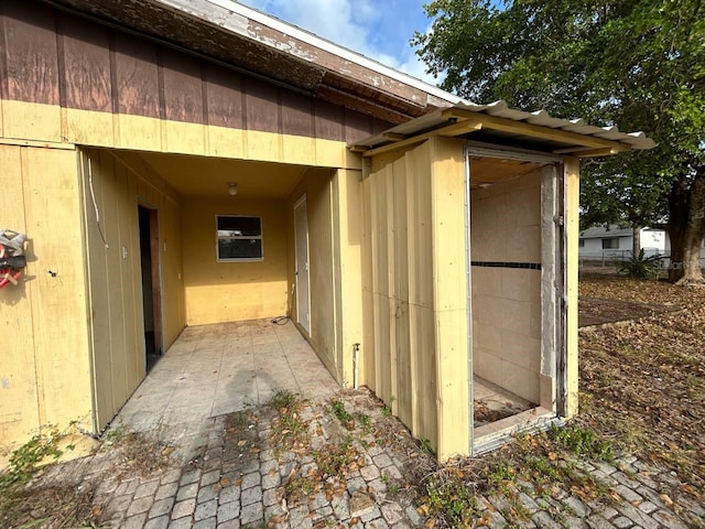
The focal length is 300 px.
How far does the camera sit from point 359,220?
3086mm

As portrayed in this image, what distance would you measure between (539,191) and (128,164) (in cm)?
394

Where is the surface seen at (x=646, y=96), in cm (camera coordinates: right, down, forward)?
(517, -296, 532)

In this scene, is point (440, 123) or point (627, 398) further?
point (627, 398)

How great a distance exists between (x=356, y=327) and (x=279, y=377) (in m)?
1.14

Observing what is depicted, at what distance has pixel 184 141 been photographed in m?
2.44

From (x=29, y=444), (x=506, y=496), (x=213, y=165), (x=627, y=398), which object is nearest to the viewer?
(x=506, y=496)

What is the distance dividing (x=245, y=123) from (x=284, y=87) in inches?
20.7

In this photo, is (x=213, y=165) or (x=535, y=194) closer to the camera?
(x=535, y=194)

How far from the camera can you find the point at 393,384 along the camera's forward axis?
263cm

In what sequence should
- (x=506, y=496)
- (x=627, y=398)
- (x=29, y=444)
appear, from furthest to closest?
(x=627, y=398) → (x=29, y=444) → (x=506, y=496)

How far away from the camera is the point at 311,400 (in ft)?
9.57

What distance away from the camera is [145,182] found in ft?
12.1

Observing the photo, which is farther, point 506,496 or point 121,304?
point 121,304

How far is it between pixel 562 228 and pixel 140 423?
12.6 ft

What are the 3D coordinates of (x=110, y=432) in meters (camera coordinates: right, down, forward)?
(-1.94, 1.35, 2.42)

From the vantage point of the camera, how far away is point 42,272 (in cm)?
215

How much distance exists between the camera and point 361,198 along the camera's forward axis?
120 inches

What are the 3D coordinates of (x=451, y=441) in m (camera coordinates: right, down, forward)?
(0.68, 1.21, 2.07)

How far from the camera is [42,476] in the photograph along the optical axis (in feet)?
6.60

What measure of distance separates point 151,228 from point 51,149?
2.10 metres

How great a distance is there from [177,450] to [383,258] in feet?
7.14

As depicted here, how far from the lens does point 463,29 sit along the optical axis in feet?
27.5
